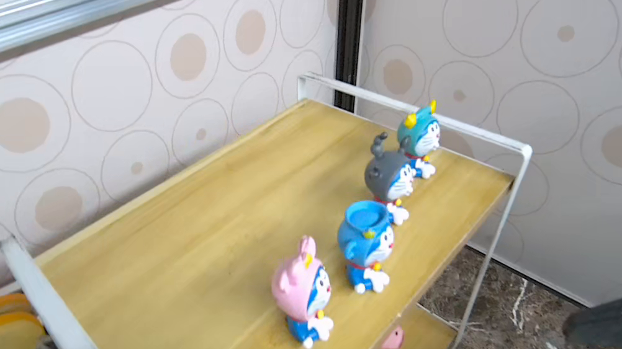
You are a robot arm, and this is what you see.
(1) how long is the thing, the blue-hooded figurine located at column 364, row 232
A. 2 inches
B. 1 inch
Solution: A
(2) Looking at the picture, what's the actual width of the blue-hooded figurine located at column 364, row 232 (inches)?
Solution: 1 inch
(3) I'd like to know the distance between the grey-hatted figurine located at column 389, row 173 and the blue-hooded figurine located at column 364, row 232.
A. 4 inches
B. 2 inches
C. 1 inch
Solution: B
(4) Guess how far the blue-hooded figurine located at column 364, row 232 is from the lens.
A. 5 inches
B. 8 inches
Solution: B
